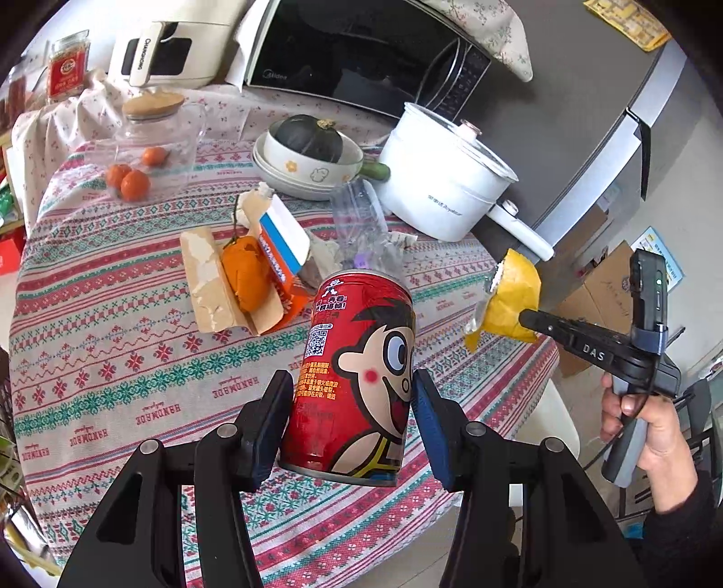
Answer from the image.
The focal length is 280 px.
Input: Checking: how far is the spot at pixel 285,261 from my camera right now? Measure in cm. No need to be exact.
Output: It's 20 cm away.
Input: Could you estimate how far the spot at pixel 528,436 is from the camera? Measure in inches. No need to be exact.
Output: Maybe 20 in.
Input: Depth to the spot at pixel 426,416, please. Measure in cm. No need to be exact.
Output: About 9 cm from the camera.
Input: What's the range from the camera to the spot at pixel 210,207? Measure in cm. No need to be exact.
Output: Around 30 cm.
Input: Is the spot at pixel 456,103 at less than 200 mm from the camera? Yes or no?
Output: No
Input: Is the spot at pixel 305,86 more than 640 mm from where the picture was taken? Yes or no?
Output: No
